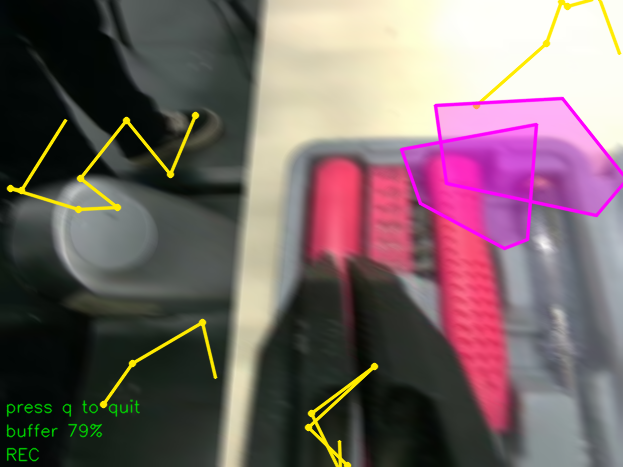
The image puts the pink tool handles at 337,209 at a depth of 5.9 inches.
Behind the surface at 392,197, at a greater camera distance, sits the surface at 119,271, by 3.5 inches.
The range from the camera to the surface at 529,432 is 4.7 inches.
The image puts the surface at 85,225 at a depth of 9.3 inches.
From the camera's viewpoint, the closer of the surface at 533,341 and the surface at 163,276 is the surface at 533,341.
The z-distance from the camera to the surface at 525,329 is 5.4 inches.
